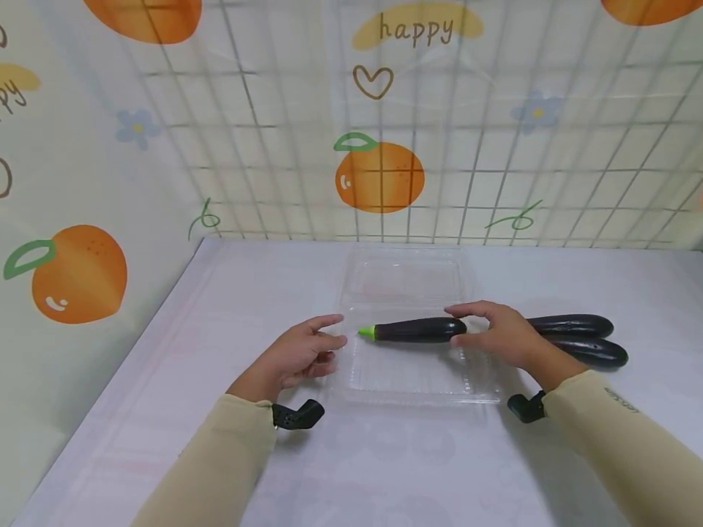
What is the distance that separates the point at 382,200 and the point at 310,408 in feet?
1.368

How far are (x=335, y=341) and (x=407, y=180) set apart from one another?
1.088 feet

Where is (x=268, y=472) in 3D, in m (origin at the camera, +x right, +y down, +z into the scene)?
(-0.101, 0.283, 0.447)

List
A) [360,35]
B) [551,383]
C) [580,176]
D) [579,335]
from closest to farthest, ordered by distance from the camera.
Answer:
[551,383] → [360,35] → [579,335] → [580,176]

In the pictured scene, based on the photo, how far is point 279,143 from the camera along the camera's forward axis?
61.1 centimetres

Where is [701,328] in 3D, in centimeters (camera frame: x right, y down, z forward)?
(50.2, 10.4, 49.8)

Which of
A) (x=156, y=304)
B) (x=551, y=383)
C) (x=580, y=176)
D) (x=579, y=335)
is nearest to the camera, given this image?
(x=551, y=383)

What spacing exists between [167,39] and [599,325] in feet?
2.506

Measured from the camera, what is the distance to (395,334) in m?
0.562

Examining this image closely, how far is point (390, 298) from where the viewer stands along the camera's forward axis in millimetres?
624

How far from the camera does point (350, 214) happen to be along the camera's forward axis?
28.08 inches

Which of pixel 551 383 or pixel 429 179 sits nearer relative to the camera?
pixel 551 383

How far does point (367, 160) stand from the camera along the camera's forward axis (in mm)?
609

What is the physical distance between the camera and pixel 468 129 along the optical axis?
0.541 metres

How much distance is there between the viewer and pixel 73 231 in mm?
509

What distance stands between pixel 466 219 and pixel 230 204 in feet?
1.531

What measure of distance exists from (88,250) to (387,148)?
470mm

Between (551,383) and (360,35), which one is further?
(360,35)

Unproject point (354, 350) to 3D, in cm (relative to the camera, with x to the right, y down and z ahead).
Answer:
(0.5, 14.8, 55.9)

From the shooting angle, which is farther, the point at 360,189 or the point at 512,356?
the point at 360,189

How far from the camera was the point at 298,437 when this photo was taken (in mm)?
466

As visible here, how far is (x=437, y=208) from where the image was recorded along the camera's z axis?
0.668 m

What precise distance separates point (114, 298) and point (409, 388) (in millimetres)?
472
